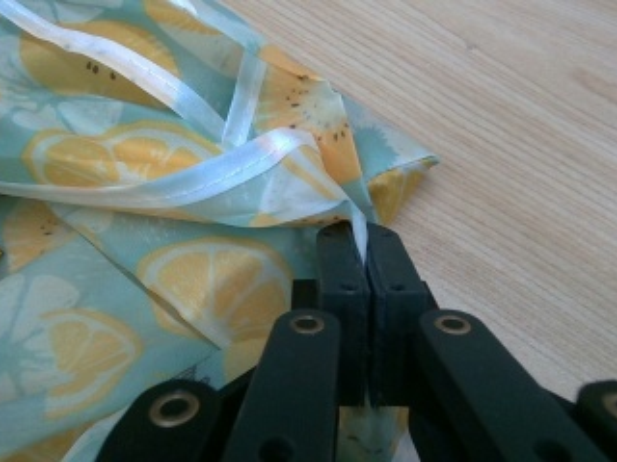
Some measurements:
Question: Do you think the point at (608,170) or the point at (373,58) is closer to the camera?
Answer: the point at (608,170)

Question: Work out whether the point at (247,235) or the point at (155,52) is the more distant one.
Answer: the point at (155,52)

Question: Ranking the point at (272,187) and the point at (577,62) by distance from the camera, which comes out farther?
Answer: the point at (577,62)

